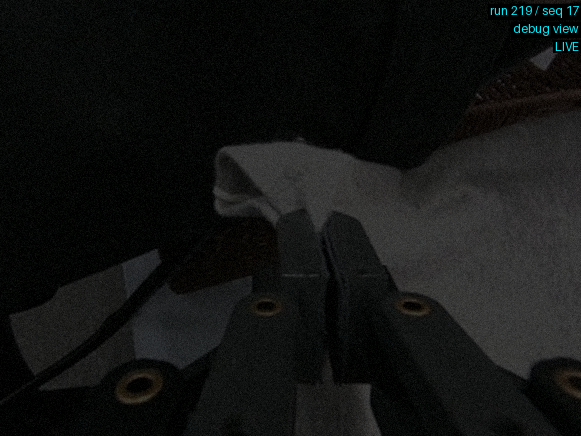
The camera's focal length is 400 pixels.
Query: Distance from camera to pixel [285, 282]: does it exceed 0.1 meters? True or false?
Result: false
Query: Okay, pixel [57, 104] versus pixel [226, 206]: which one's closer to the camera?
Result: pixel [57, 104]
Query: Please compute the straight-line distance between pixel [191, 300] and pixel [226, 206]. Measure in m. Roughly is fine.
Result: approx. 0.15 meters
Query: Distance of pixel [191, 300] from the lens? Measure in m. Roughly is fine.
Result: approx. 0.28 meters
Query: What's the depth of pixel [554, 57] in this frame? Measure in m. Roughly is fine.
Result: approx. 0.36 meters
